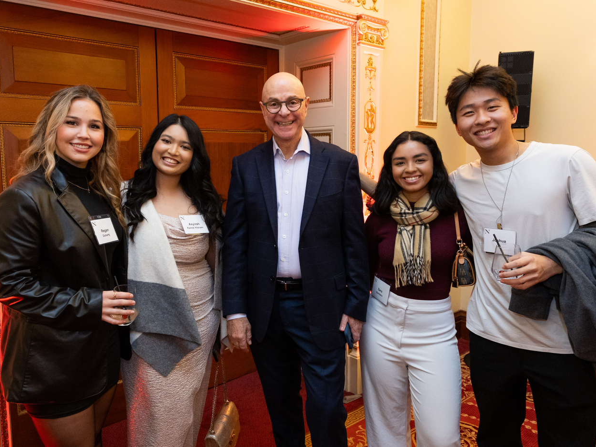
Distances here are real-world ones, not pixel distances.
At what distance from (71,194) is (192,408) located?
98cm

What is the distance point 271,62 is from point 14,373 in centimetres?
261

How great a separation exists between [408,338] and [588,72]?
2.73m

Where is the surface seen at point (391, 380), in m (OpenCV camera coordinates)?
(0.39, 0.66, 1.86)

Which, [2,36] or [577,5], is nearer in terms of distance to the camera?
[2,36]

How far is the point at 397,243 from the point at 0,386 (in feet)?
5.61

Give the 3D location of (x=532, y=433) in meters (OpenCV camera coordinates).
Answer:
(1.36, 1.22, 2.57)

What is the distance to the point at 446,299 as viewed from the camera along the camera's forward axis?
183 centimetres

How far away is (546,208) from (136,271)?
154cm

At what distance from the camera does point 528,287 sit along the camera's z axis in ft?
4.98

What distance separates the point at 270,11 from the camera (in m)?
2.61

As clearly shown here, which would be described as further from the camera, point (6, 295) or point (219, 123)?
point (219, 123)

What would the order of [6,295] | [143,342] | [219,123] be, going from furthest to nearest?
[219,123] → [143,342] → [6,295]

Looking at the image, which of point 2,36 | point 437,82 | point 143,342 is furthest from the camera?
point 437,82

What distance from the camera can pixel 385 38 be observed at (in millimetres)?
3213

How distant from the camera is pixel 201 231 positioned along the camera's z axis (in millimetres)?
1854

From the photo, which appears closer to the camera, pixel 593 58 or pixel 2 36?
pixel 2 36

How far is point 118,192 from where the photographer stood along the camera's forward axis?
5.87 feet

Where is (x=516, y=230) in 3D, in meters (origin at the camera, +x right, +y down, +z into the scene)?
(0.80, 0.03, 1.63)

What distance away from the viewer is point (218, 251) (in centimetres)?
196

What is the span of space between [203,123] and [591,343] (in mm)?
2472

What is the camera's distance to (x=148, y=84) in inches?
107

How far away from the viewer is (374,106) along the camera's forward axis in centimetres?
317
